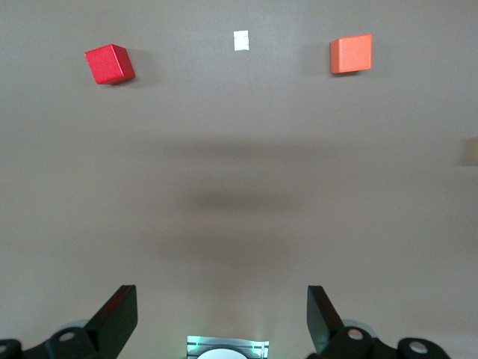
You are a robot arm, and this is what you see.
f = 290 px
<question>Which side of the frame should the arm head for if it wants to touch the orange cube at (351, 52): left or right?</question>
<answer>right</answer>
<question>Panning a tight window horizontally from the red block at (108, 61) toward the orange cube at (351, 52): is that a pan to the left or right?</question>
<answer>right</answer>
